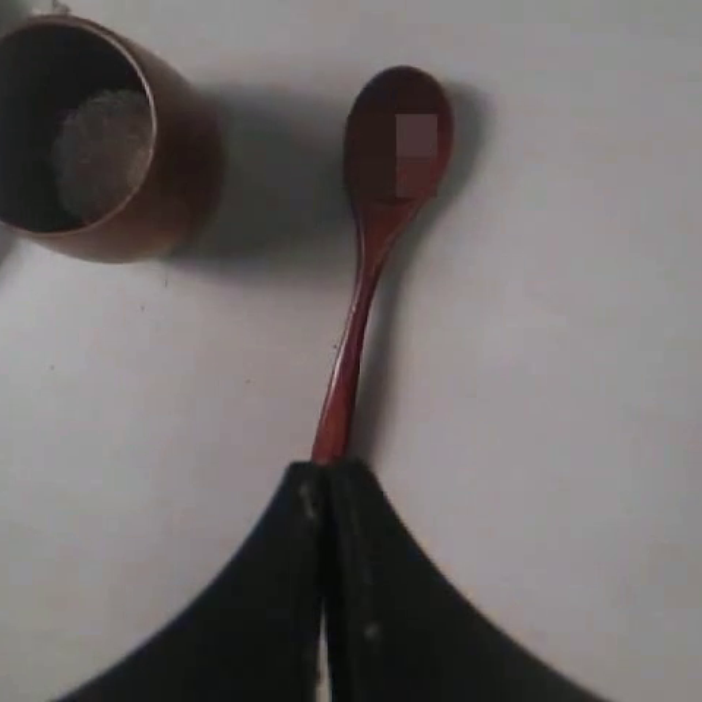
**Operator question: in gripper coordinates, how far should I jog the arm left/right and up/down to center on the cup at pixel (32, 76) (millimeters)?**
96 millimeters to the left / 64 millimeters up

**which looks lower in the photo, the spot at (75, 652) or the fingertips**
the spot at (75, 652)

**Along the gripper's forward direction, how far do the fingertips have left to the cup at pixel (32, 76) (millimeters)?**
150 millimeters

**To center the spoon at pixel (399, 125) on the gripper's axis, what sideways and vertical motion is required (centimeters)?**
2.7 centimeters to the right / 4.6 centimeters up

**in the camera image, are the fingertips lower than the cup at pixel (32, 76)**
yes

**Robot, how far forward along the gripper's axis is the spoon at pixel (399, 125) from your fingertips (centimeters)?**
17.7 centimeters

